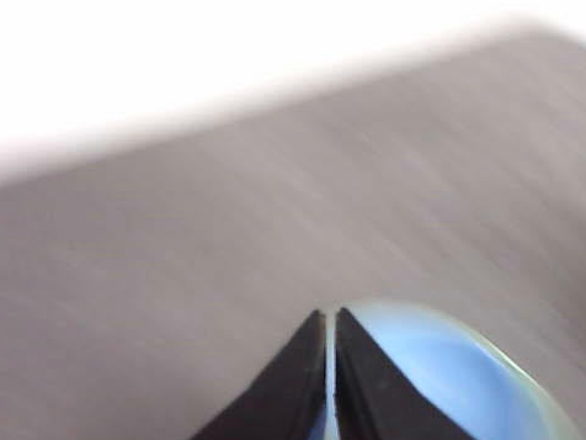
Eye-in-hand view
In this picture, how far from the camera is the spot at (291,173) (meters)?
0.713 meters

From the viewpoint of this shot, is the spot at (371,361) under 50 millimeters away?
No

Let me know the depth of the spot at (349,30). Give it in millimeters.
809 millimeters

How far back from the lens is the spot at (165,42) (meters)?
0.676 meters

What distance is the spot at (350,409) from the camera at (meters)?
0.096 meters

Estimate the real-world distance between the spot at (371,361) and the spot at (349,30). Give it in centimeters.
77.8 centimeters

